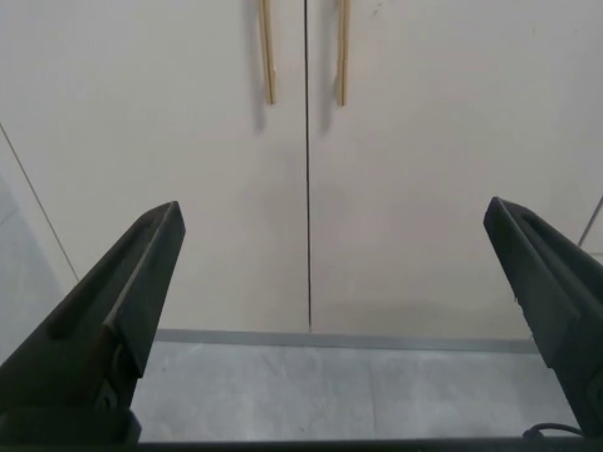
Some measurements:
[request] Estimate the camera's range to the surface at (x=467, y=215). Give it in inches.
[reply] I'd estimate 22.6in.
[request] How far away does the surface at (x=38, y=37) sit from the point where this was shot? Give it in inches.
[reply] 18.1in, roughly.
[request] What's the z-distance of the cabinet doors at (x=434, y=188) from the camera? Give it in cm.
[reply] Close to 55.3cm.
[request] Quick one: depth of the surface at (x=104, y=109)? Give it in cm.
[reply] Its depth is about 50.7cm.
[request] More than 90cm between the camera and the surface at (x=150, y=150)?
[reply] nope
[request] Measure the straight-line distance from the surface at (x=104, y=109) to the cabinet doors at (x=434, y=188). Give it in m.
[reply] That's roughly 0.435m.
